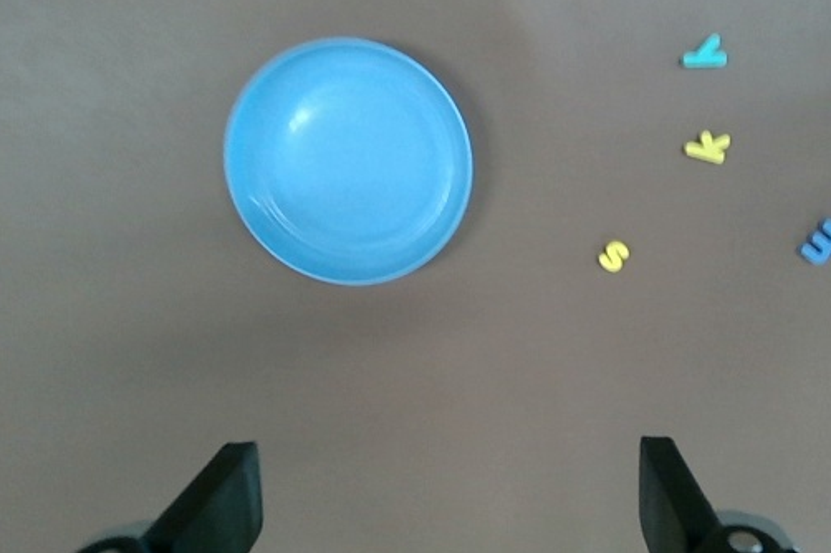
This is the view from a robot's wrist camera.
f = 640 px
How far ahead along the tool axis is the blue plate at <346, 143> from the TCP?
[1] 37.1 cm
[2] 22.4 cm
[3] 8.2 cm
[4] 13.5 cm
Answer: [1]
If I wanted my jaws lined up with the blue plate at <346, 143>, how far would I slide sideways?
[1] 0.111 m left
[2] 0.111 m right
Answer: [1]
